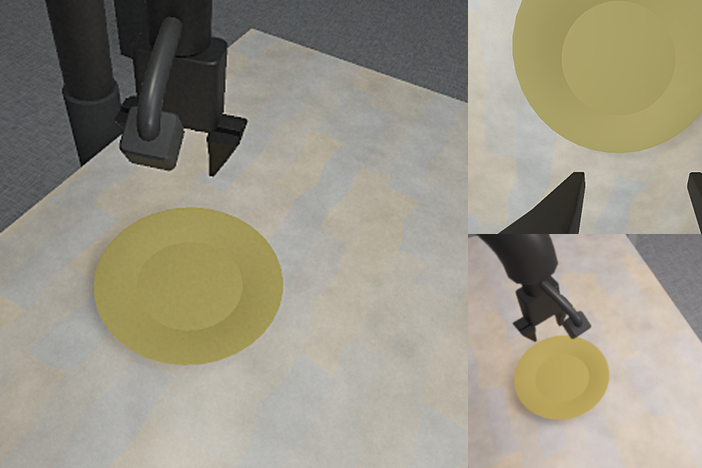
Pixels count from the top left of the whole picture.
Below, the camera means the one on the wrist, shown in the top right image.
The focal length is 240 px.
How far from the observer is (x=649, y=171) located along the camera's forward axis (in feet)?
1.095

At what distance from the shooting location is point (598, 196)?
1.199ft

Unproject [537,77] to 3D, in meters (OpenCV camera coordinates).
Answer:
(-0.050, -0.042, 0.275)

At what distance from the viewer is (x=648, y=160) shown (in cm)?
32.4

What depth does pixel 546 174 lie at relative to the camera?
1.167 feet

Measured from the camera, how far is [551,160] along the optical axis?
34.2 centimetres

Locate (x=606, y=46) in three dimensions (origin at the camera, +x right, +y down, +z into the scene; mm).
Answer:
(24, -74, 259)

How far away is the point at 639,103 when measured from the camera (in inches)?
11.17

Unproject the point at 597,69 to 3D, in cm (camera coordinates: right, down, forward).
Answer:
(1.5, -5.2, 27.2)

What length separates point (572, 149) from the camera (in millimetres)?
330

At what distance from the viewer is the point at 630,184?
0.348m

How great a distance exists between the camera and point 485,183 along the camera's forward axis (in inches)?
14.79
